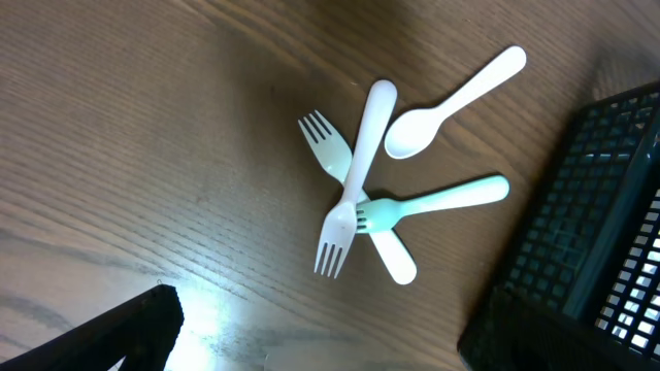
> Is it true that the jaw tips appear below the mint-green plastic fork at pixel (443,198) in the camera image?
yes
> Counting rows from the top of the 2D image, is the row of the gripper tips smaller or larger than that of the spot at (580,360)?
smaller
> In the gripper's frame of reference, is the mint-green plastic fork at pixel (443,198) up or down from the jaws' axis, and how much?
6.4 cm down
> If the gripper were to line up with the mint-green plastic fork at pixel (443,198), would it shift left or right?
right
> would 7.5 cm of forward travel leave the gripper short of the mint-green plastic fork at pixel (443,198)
yes
